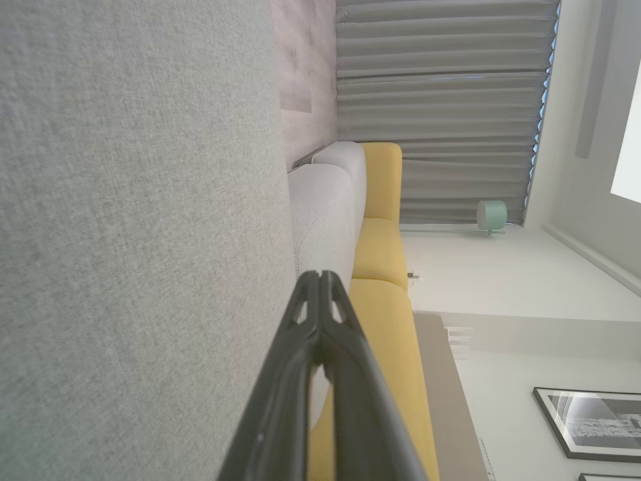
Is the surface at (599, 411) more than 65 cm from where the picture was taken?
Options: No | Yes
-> Yes
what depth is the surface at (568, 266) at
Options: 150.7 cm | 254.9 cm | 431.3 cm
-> 254.9 cm
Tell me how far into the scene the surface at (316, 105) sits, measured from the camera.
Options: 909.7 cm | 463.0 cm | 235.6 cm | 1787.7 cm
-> 235.6 cm
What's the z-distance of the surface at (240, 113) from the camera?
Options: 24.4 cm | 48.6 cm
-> 24.4 cm
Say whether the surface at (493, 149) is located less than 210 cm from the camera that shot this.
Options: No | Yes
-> No
